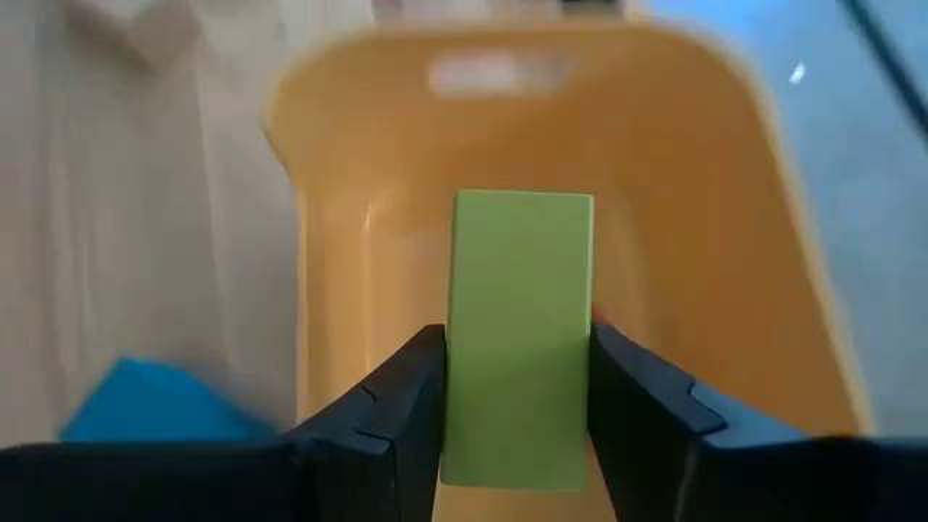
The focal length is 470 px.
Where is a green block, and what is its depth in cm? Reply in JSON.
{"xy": [524, 231], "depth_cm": 9.3}
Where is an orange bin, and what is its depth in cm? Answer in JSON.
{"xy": [603, 109], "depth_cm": 16.8}
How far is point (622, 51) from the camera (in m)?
0.147
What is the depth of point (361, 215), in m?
0.184
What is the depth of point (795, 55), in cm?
23.6
